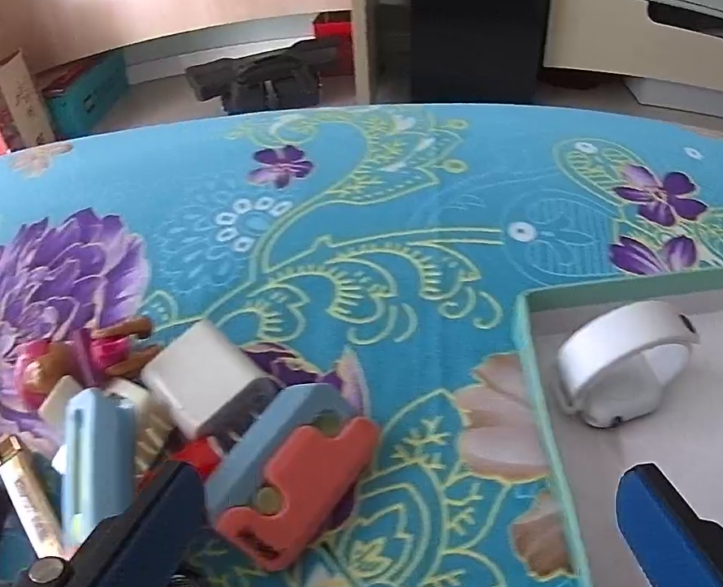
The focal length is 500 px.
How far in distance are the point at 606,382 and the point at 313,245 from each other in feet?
0.542

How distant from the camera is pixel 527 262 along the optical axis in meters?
0.252

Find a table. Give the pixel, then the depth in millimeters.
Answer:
[315, 200], 294 millimeters

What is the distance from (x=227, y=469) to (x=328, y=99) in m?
1.213

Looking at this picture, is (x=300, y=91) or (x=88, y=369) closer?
(x=88, y=369)

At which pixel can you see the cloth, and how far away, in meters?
[425,423], 0.201 meters

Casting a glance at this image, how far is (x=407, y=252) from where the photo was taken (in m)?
0.263

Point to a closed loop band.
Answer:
(625, 373)

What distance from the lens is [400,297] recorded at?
0.246m

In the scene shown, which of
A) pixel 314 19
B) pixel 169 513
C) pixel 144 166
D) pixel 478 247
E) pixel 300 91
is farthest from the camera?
pixel 314 19

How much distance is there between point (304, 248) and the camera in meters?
0.271

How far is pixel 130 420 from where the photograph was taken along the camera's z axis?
15.6cm

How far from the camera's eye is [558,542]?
6.27 inches

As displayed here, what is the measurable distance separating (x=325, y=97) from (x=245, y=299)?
3.672 ft

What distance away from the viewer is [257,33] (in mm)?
1425

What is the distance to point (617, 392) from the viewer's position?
184mm

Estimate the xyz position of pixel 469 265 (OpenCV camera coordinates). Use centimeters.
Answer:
(5.6, -1.4, 25.4)

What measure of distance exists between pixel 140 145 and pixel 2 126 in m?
1.100

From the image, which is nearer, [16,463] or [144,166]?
[16,463]

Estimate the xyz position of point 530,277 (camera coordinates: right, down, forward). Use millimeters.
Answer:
(87, -9, 247)
